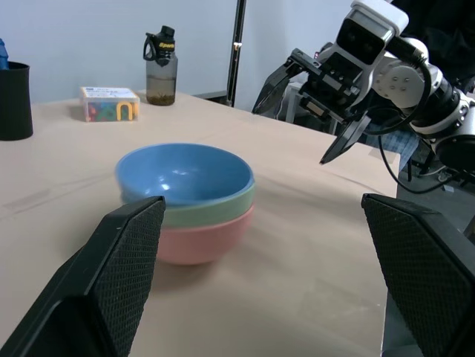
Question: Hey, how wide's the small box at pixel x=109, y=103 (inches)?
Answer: 4.5 in.

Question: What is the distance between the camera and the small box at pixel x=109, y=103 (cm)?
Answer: 63.6 cm.

